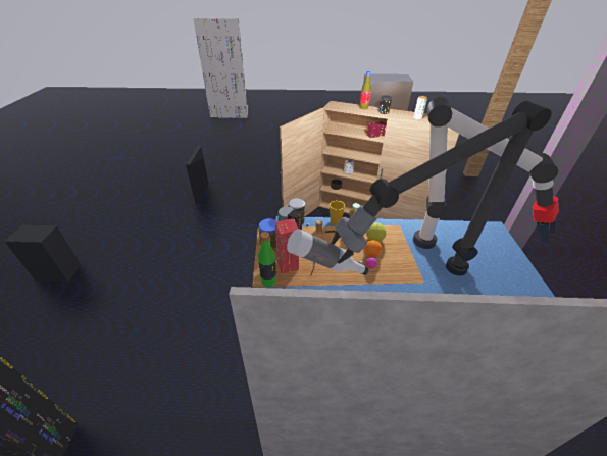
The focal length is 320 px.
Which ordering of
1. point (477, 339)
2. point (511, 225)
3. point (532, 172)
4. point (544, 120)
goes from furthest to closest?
point (511, 225) > point (532, 172) > point (544, 120) > point (477, 339)

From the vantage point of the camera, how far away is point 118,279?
209.9cm

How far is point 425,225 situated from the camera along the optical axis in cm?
131.3

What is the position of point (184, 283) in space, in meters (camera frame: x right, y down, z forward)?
(-0.781, 0.360, 2.081)

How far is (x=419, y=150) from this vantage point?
2127 mm

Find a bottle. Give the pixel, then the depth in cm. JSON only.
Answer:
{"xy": [266, 261], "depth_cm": 110.3}

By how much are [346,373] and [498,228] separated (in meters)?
1.054

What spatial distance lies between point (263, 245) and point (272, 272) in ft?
0.428

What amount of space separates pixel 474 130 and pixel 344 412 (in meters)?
0.995

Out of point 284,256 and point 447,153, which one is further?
point 284,256

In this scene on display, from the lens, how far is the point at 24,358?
5.482ft

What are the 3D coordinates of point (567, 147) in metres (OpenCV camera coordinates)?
(1.451, -0.443, 1.791)

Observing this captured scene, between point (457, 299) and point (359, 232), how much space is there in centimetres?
35.6

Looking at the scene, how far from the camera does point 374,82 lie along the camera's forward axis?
2.293 metres

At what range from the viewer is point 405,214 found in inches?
96.87

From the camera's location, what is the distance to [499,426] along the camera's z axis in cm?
106.3

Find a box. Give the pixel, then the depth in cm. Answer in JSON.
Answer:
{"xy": [283, 236], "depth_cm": 112.0}

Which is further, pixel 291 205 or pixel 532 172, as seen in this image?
pixel 291 205

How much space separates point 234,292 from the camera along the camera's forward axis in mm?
665
